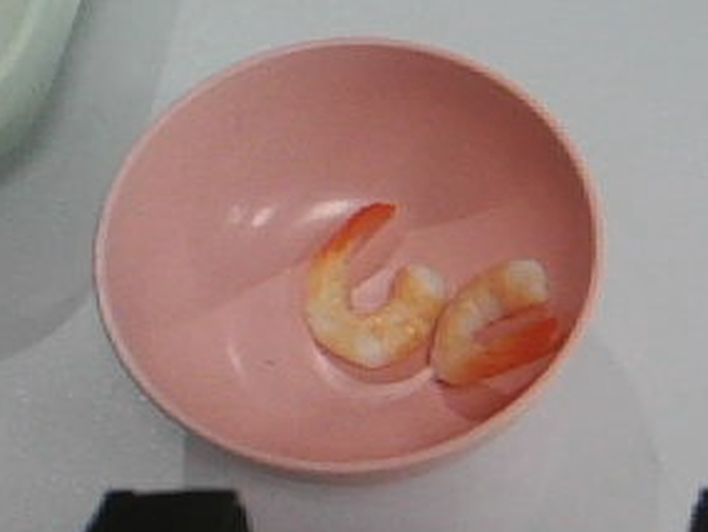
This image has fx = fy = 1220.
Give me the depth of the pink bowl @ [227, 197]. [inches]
14.4 in.
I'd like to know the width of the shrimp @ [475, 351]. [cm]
3.8 cm.
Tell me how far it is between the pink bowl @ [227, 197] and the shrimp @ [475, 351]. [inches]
3.4 in.
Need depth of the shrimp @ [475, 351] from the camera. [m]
0.355 m.
